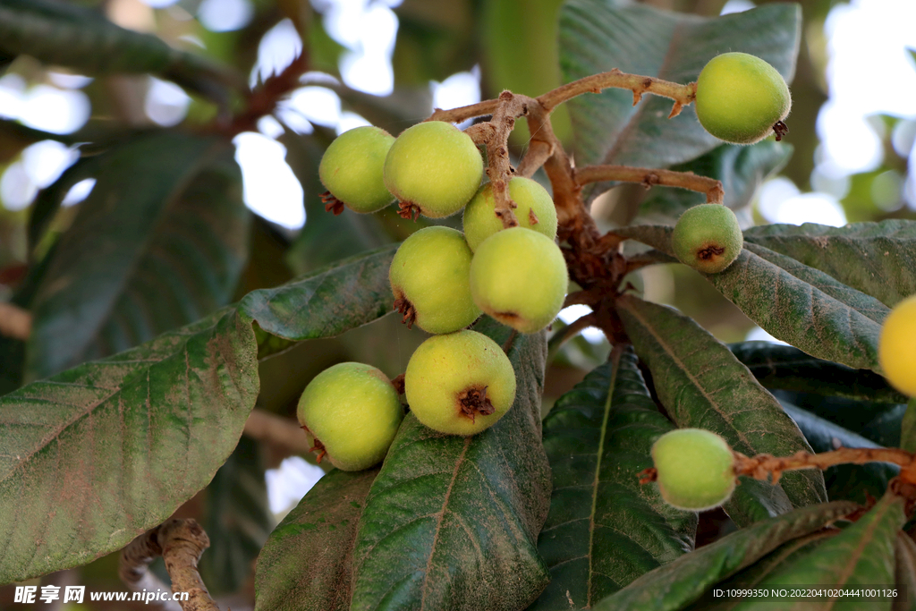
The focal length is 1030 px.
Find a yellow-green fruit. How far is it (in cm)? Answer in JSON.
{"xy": [459, 383], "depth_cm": 26.3}
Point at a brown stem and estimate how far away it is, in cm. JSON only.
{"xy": [622, 82], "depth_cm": 29.6}
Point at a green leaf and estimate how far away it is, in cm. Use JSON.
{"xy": [793, 302], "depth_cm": 29.7}
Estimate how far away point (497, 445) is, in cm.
29.0
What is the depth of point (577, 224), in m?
0.350
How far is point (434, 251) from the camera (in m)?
0.266
